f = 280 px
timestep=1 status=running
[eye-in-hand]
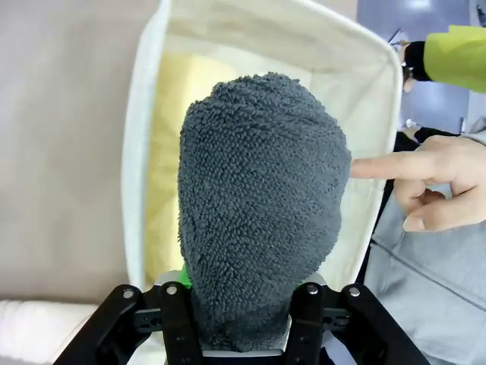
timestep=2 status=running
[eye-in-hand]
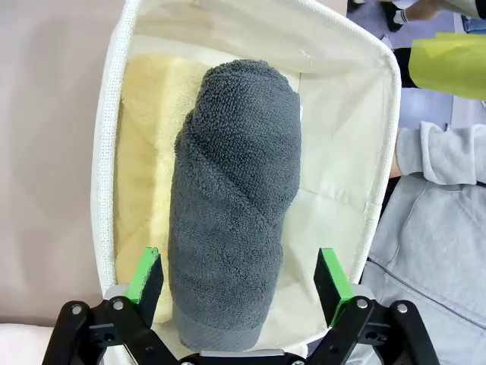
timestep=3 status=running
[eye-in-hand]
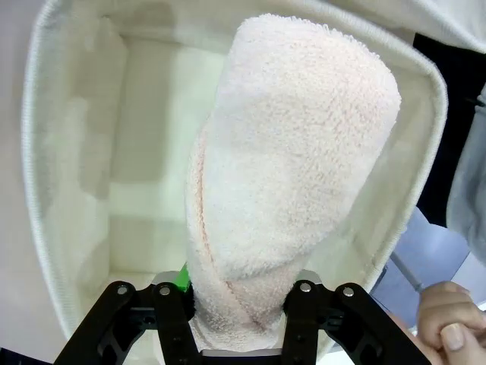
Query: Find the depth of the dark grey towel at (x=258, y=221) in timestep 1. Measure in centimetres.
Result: approx. 9.3 centimeters
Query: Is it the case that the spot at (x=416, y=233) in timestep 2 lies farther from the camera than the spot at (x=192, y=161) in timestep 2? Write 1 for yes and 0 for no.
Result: 1
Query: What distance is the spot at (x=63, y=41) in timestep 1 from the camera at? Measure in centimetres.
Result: approx. 21.2 centimeters
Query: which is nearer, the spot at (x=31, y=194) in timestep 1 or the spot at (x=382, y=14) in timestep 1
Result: the spot at (x=31, y=194) in timestep 1
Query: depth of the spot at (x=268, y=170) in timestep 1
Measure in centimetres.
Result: approx. 9.1 centimeters
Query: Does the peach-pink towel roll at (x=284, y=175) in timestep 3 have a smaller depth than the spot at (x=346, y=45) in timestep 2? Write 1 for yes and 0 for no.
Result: 1
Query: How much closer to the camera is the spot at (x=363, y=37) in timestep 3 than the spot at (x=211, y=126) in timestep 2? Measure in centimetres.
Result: 3.4 centimeters
